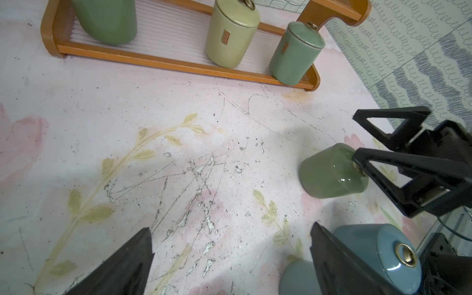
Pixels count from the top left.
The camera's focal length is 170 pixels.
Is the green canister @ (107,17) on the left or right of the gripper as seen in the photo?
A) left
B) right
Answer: A)
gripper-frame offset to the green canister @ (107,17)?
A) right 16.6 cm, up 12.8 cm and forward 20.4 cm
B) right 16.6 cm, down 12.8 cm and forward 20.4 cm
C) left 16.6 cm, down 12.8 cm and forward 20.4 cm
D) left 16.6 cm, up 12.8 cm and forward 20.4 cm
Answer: D)
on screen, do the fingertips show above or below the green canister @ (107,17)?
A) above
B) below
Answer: B)
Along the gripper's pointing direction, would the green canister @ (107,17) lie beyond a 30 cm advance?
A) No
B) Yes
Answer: A)
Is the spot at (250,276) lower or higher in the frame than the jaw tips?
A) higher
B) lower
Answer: B)
